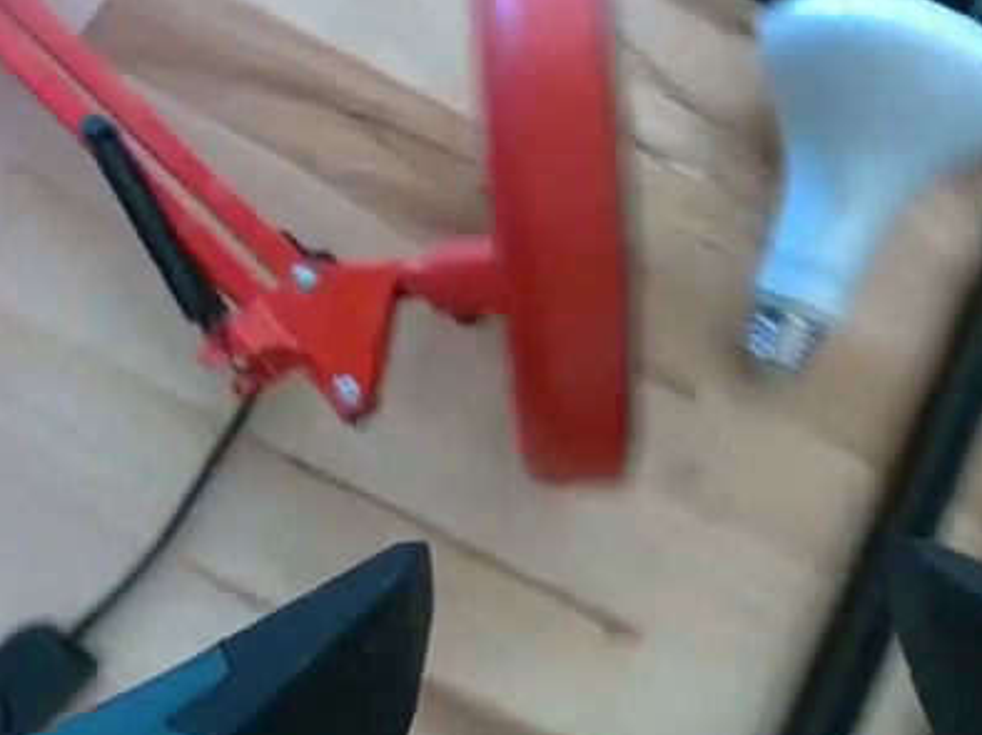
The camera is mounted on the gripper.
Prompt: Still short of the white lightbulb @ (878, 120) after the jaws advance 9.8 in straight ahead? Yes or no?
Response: No

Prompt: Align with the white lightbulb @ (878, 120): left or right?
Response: Right

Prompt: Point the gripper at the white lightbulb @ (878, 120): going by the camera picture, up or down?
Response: Up

